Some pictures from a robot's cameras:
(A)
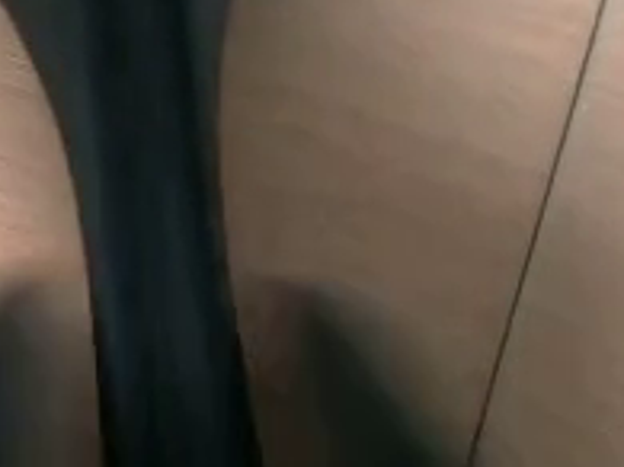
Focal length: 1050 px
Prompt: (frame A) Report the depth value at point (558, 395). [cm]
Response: Approximately 15.4 centimeters.

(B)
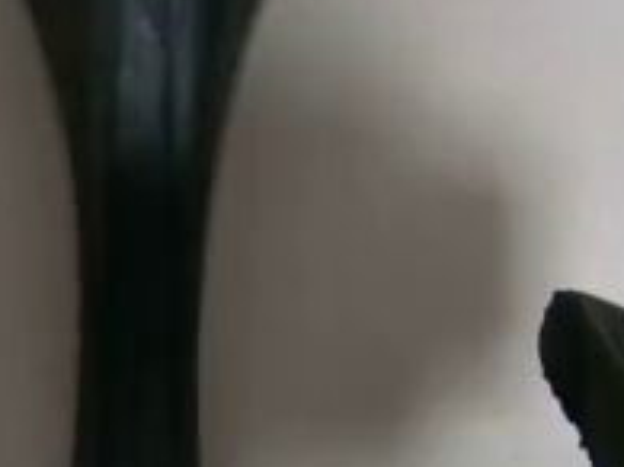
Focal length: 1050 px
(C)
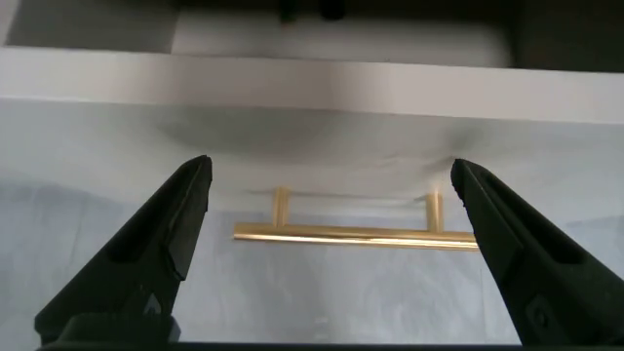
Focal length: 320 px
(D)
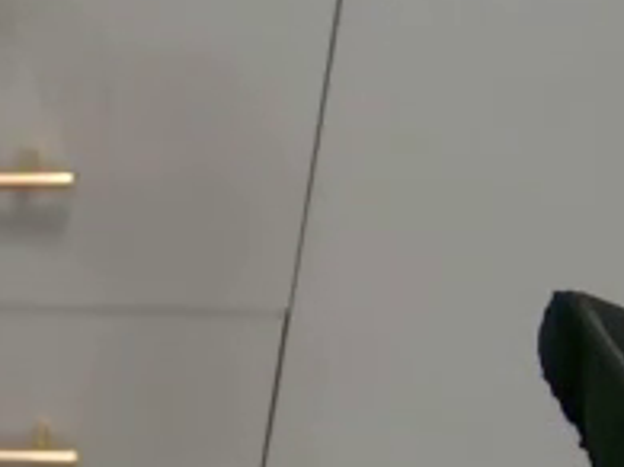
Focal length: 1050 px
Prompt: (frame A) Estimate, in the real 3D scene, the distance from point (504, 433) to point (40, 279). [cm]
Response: Around 6.8 centimeters, point to point.

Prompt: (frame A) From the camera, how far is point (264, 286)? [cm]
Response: Close to 15.6 centimeters.

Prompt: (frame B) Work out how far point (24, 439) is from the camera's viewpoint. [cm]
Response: I'd say 16.3 centimeters.

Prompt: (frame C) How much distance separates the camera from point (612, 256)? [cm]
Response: Depth: 61.3 centimeters.

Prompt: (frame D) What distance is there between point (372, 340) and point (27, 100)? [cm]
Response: Best guess: 28.2 centimeters.

